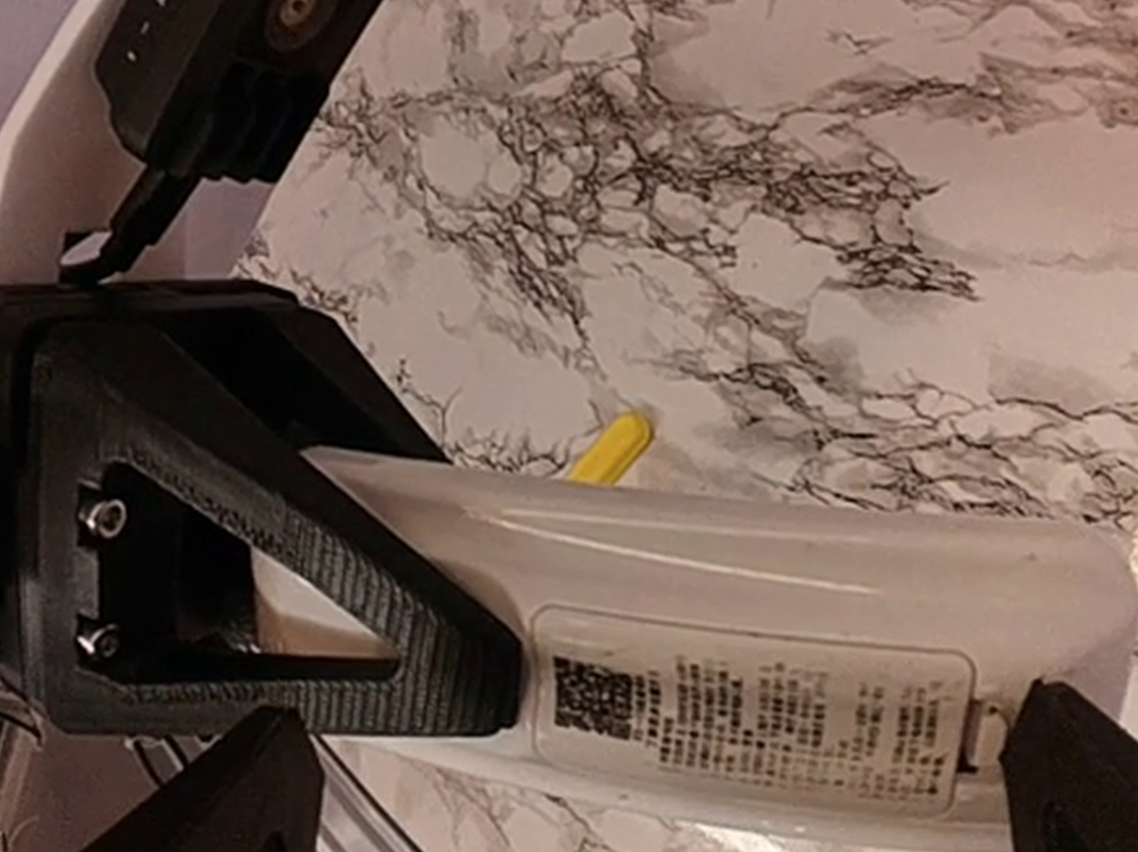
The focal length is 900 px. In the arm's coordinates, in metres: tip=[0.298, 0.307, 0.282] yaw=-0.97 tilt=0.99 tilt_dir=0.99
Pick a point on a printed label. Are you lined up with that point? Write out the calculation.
Printed label: pixel (746, 712)
Spot straight below the gripper: (718, 744)
Offset right in the picture ~ 0.004 m
Offset up in the picture ~ 0.004 m
Picture right, in the arm's axes = (cos(yaw), sin(yaw)) = (cos(-0.97), sin(-0.97)) = (0.565, -0.825)
Picture up, in the arm's axes = (-sin(yaw), cos(yaw)) = (0.825, 0.565)
Move = offset right * picture right + offset up * picture up = 0.004 * (0.565, -0.825) + 0.004 * (0.825, 0.565) = (0.006, -0.001) m
Goal = tip + move = (0.298, 0.307) + (0.006, -0.001) = (0.304, 0.306) m
Distance to move = sqrt(0.006**2 + (-0.001)**2) = 0.006 m
Lined up (within 0.02 m)? 0.006 < 0.02, so yes
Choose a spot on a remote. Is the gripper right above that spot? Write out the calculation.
Remote: pixel (746, 623)
Spot straight below the gripper: (718, 744)
Offset right in the picture ~ 0.006 m
Offset up in the picture ~ 0.015 m
Picture right, in the arm's axes = (cos(yaw), sin(yaw)) = (cos(-0.97), sin(-0.97)) = (0.565, -0.825)
Picture up, in the arm's axes = (-sin(yaw), cos(yaw)) = (0.825, 0.565)
Move = offset right * picture right + offset up * picture up = 0.006 * (0.565, -0.825) + 0.015 * (0.825, 0.565) = (0.016, 0.004) m
Goal = tip + move = (0.298, 0.307) + (0.016, 0.004) = (0.314, 0.311) m
Distance to move = sqrt(0.016**2 + 0.004**2) = 0.016 m
Lined up (within 0.02 m)? 0.016 < 0.02, so yes
